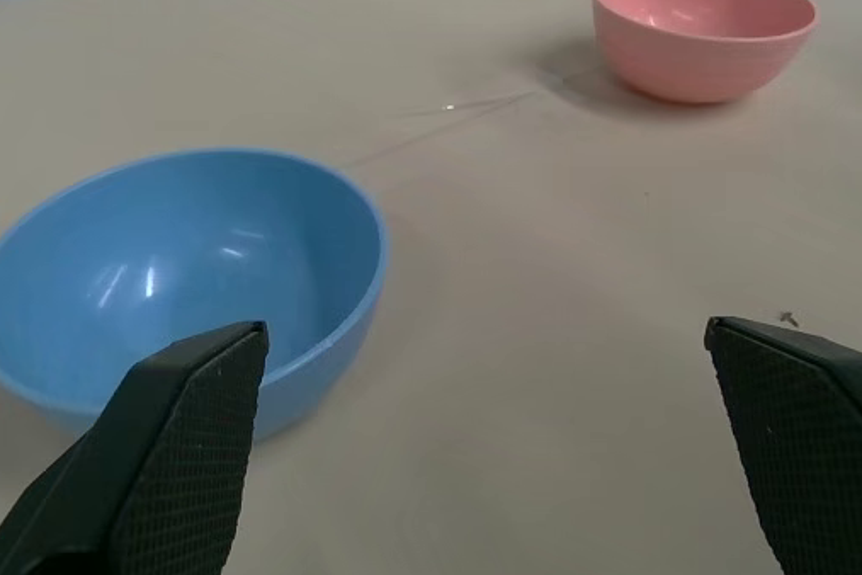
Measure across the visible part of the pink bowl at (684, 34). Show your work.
Physical size ≈ 11.2 cm
Opposite edges: (597, 34), (810, 34)
Size in the image = 810 − 597 = 213 px
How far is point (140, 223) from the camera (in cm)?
27.3
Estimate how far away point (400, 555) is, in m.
0.202
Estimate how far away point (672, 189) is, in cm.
34.6
